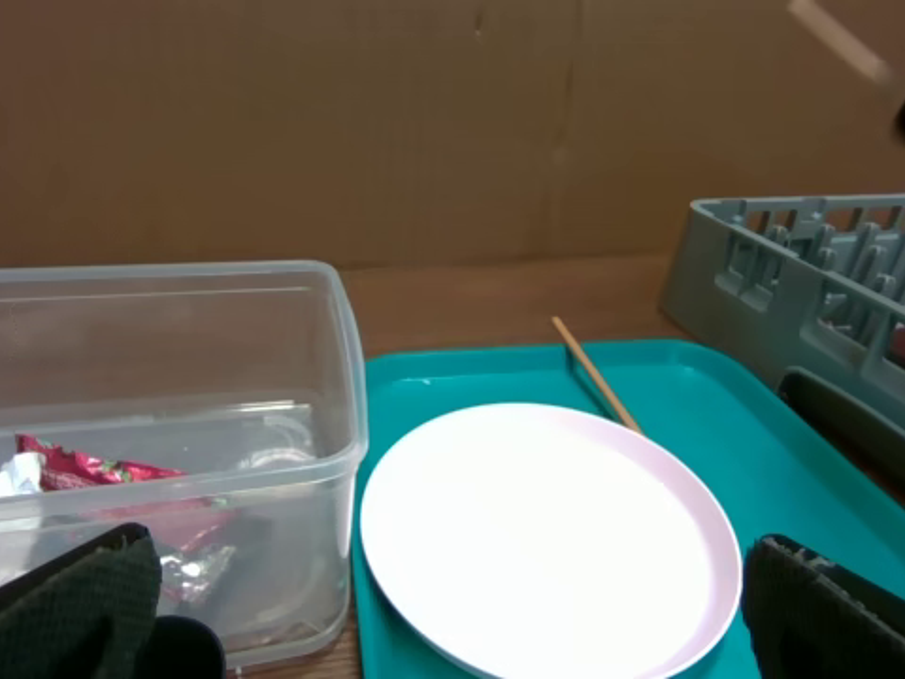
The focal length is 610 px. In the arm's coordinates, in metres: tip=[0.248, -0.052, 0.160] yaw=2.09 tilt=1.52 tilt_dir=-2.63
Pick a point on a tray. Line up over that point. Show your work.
Tray: at (789, 489)
Going straight down, the gripper lands: below the image
Gap right in the image: about 0.215 m
Gap up in the image: about 0.213 m
Image right, in the arm's axes = (cos(yaw), sin(yaw)) = (cos(2.09), sin(2.09)) = (-0.496, 0.868)
Image up, in the arm's axes = (-sin(yaw), cos(yaw)) = (-0.868, -0.496)
Move = gap right * image right + gap up * image up = 0.215 * (-0.496, 0.868) + 0.213 * (-0.868, -0.496) = (-0.292, 0.081) m
New position = tip + move = (0.248, -0.052) + (-0.292, 0.081) = (-0.044, 0.029) m
Length of the move = sqrt((-0.292)^2 + 0.081^2) = 0.303 m
Lined up before moving (within 0.02 m)? 0.303 >= 0.02, so no
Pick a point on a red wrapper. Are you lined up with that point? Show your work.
Red wrapper: at (72, 470)
Going straight down, the gripper lands: below the image
Gap right in the image: about -0.165 m
Gap up in the image: about 0.147 m
Image right, in the arm's axes = (cos(yaw), sin(yaw)) = (cos(2.09), sin(2.09)) = (-0.496, 0.868)
Image up, in the arm's axes = (-sin(yaw), cos(yaw)) = (-0.868, -0.496)
Move = gap right * image right + gap up * image up = -0.165 * (-0.496, 0.868) + 0.147 * (-0.868, -0.496) = (-0.046, -0.216) m
New position = tip + move = (0.248, -0.052) + (-0.046, -0.216) = (0.202, -0.268) m
Length of the move = sqrt((-0.046)^2 + (-0.216)^2) = 0.221 m
Lined up (within 0.02 m)? 0.221 >= 0.02, so no
